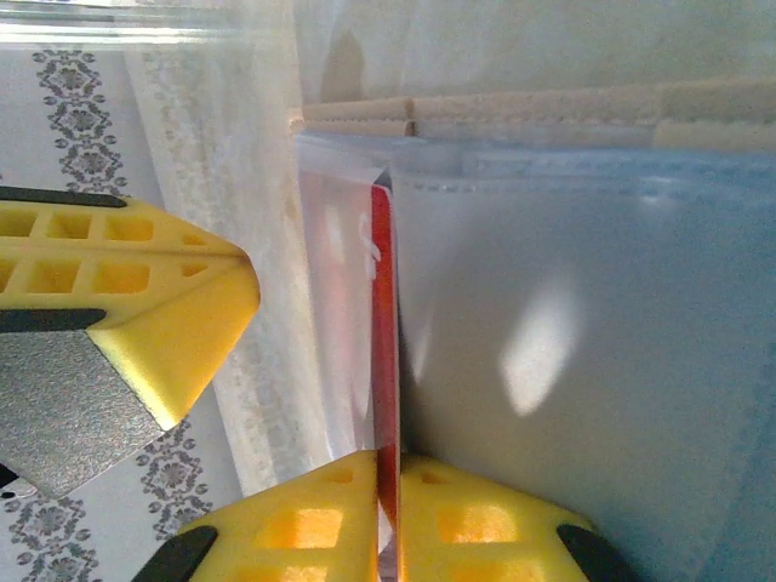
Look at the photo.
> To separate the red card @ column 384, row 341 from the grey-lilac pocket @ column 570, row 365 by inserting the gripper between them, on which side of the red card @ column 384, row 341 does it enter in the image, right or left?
Right.
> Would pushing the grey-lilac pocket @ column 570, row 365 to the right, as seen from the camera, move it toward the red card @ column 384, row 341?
No.
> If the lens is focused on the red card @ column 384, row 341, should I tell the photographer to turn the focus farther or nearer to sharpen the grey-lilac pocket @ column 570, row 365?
Nearer.
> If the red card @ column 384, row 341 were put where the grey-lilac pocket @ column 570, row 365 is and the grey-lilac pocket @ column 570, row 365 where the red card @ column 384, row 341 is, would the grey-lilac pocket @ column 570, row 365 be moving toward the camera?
No.
